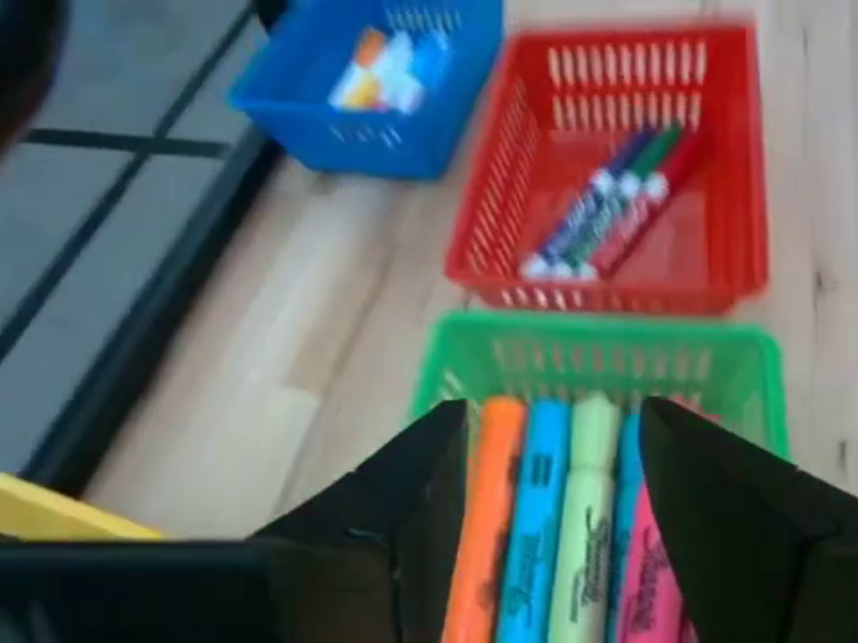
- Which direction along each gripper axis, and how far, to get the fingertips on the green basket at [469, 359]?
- 0.024 m left / 0.028 m down / 0.098 m forward.
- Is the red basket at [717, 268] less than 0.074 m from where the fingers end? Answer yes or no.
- No.
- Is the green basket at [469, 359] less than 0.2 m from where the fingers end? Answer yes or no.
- Yes.
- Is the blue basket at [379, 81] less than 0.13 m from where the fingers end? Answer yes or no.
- No.
